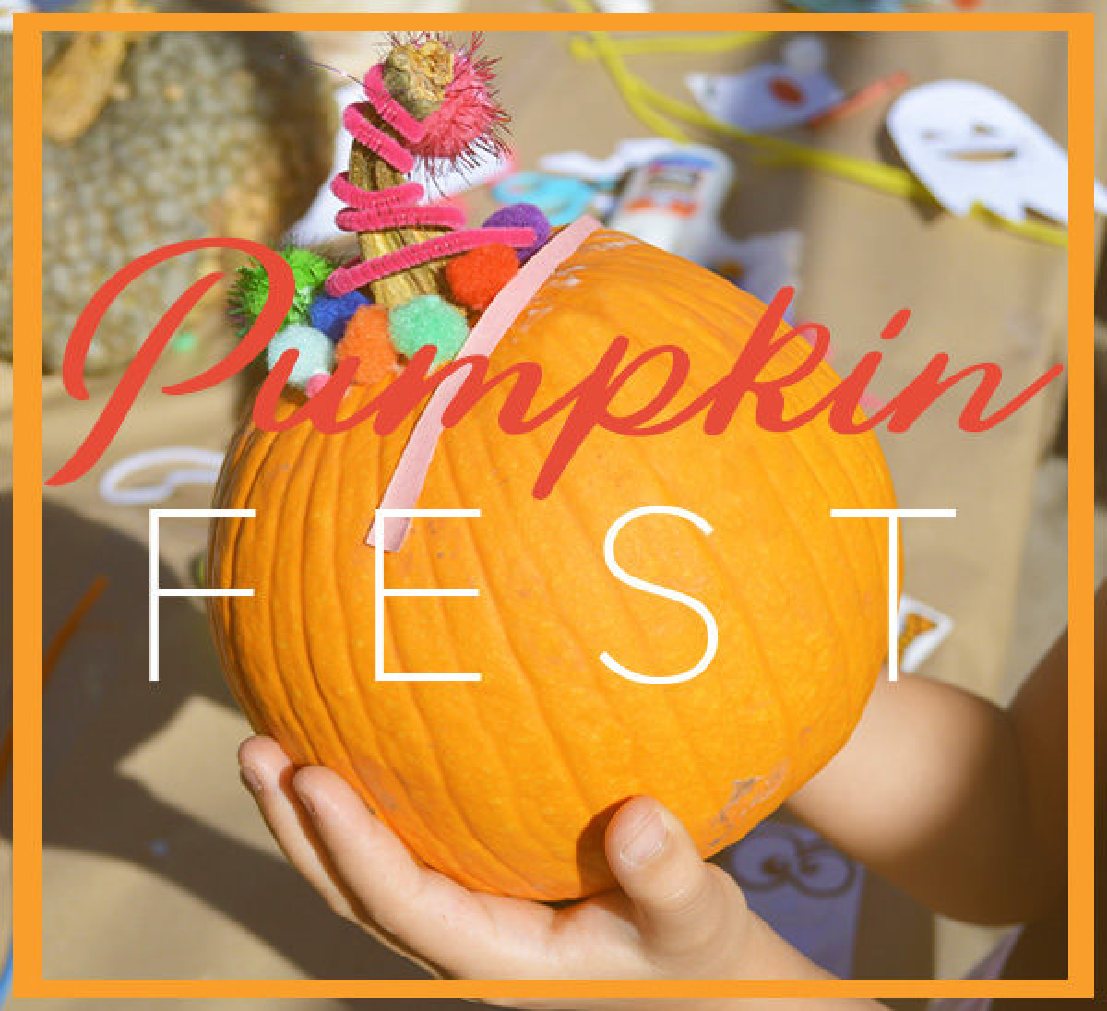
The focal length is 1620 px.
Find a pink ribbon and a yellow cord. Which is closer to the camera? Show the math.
Pink ribbon: pixel (443, 395), depth ~ 30.6 cm
Yellow cord: pixel (761, 141), depth ~ 57.9 cm
Depths: 30.6 < 57.9
Closer: pink ribbon
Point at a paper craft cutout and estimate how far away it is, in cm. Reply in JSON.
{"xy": [770, 91], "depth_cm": 59.7}
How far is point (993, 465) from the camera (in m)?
0.51
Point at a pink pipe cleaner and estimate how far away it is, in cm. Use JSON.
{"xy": [403, 194], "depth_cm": 30.1}
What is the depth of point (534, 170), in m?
0.57
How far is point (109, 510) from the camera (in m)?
0.49
